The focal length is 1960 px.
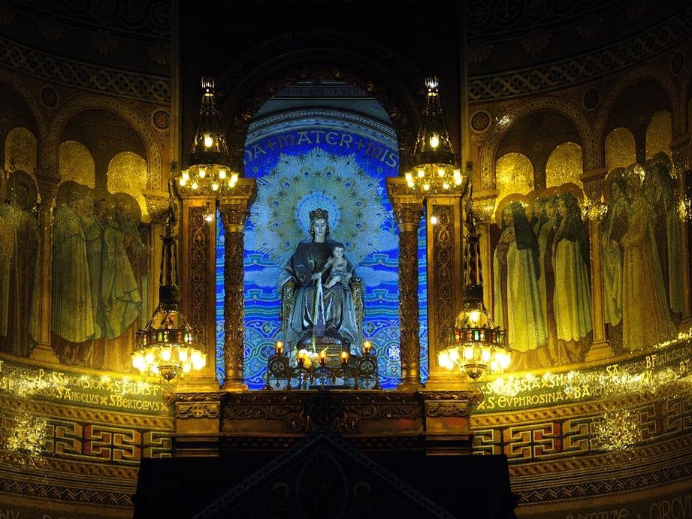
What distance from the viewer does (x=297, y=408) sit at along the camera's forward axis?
27310mm

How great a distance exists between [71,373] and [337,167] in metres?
6.47

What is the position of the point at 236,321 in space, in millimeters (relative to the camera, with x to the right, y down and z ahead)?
(-1577, 886, 28192)

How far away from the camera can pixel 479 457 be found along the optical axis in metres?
23.3

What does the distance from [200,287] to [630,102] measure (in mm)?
6624

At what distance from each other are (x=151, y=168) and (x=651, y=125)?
721 cm

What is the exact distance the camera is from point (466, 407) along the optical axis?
2731 cm

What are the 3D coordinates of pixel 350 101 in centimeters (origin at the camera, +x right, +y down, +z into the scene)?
(7, -255, 3165)

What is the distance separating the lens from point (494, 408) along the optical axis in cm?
2782

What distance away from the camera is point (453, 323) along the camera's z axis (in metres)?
27.7

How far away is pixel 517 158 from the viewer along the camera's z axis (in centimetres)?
2868

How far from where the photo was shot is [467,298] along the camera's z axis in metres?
27.0

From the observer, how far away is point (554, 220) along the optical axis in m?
28.3

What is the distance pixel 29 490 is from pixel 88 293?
321cm

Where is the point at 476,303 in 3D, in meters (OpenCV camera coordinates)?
(1.79, 0.60, 26.96)

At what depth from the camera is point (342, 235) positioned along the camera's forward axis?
31.2 metres

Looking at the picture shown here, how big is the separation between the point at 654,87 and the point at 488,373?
4.61 m

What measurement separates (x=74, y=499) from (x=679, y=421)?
8170 millimetres
